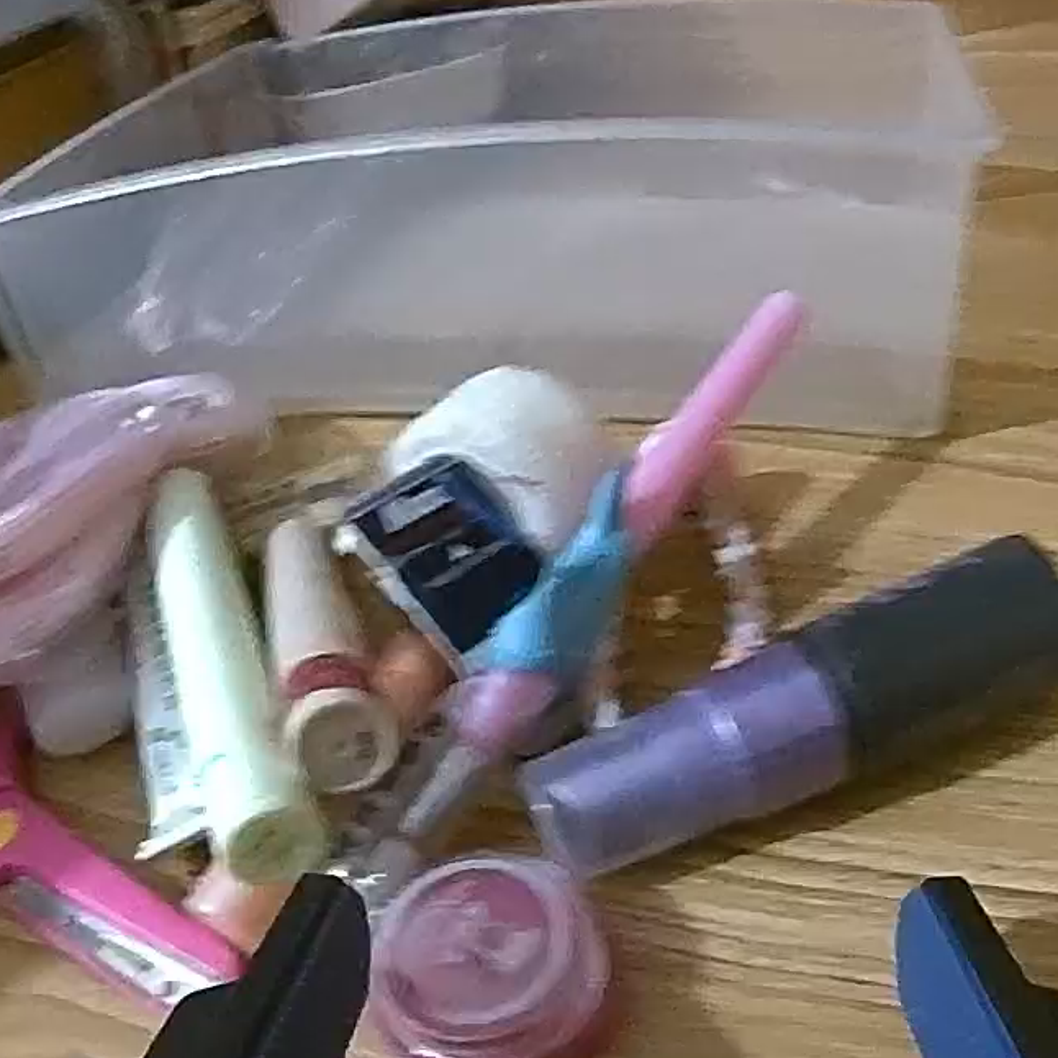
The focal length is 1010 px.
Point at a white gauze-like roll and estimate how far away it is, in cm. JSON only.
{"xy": [508, 429], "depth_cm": 17.4}
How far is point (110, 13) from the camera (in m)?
0.290
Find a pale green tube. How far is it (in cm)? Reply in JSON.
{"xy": [205, 675], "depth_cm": 14.7}
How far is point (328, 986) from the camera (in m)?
0.097
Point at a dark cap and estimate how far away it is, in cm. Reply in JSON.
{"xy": [965, 652], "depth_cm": 14.3}
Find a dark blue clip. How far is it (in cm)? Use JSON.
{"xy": [434, 552], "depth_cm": 16.4}
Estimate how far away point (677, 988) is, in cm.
13.4
